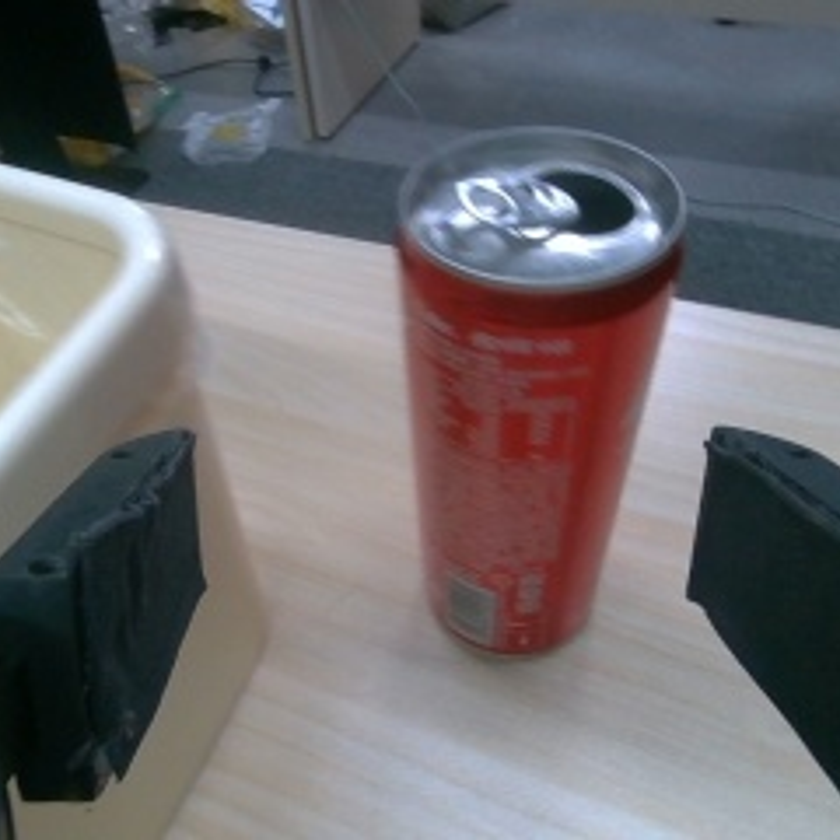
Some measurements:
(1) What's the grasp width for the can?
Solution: roughly 5.0 centimetres
